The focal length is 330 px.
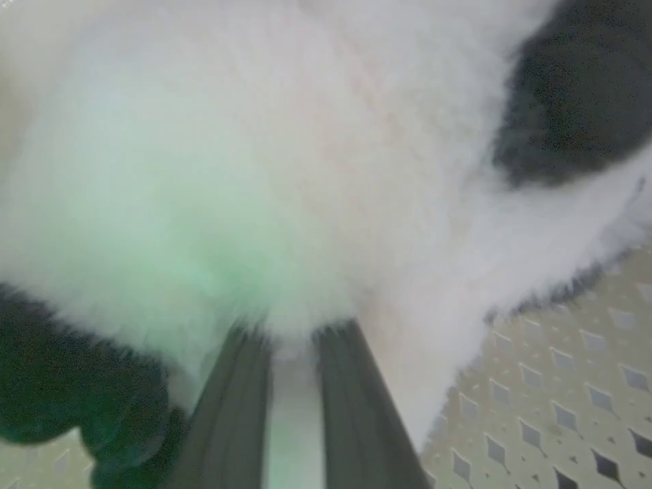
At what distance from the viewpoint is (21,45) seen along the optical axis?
0.362 feet

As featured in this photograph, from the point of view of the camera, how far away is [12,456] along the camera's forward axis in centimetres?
11.5

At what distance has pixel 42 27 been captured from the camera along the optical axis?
108mm

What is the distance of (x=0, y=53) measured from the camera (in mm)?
110
